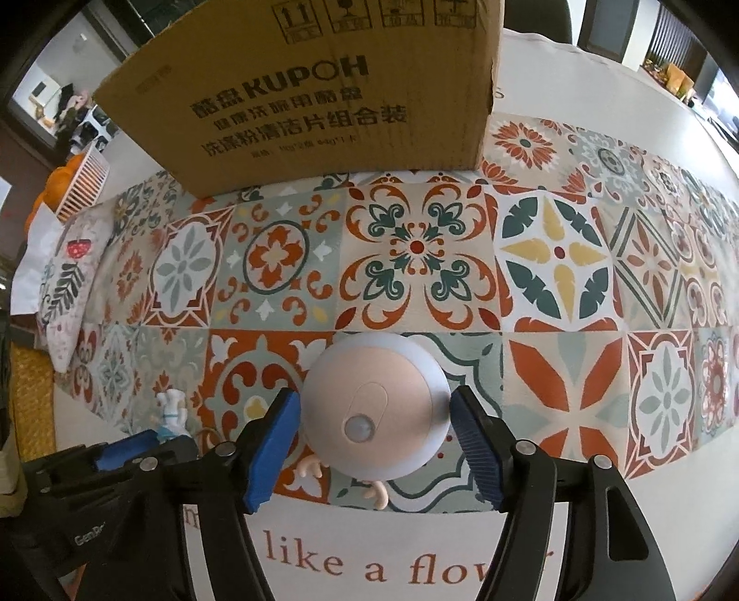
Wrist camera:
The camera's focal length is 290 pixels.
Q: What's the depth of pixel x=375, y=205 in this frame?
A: 17.1 centimetres
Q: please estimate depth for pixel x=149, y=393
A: 16.9 centimetres
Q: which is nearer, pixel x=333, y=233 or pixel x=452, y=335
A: Pixel x=452, y=335
